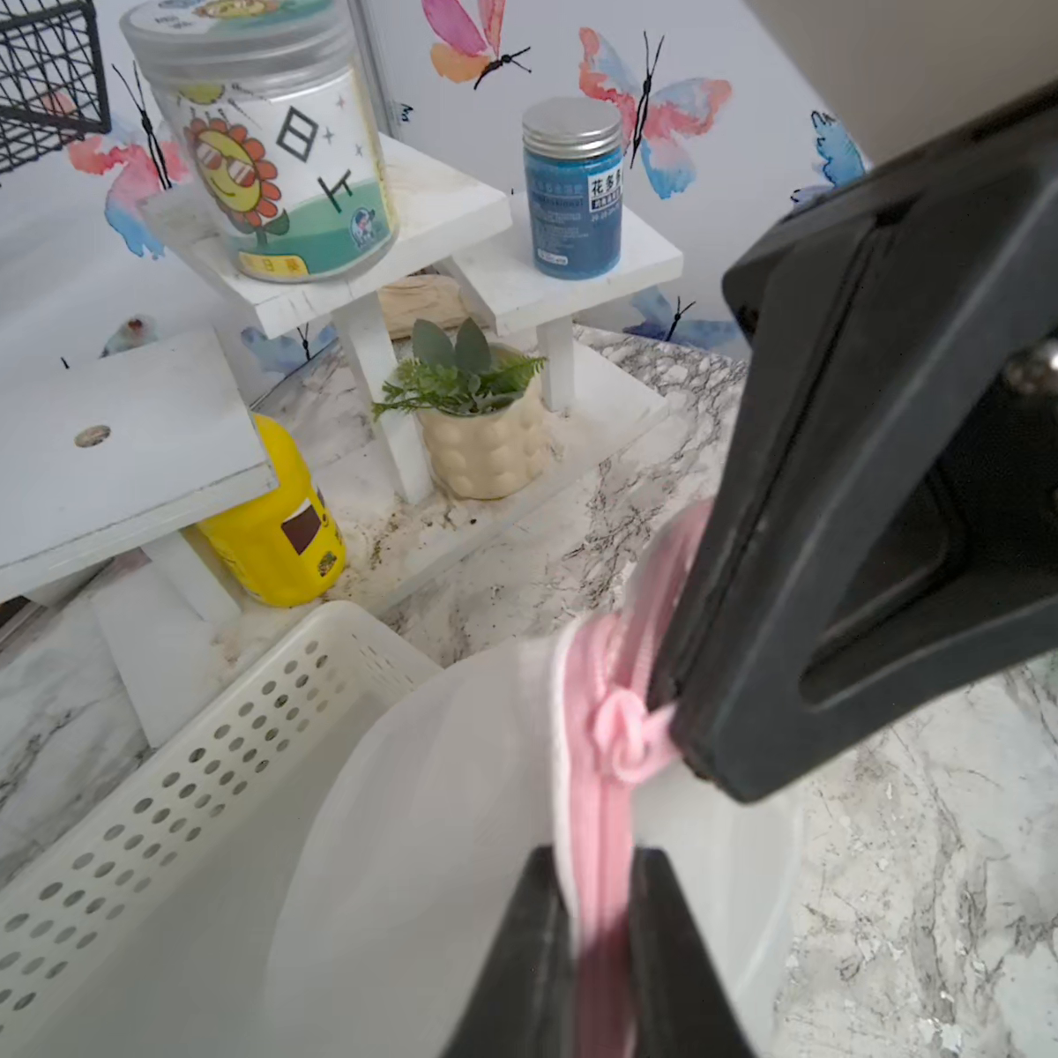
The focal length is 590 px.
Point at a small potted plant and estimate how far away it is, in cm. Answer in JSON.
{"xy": [465, 387], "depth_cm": 42.6}
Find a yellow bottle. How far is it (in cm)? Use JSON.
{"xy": [278, 541], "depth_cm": 37.6}
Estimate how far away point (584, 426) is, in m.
0.551
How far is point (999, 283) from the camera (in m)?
0.061
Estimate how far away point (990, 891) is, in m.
0.330
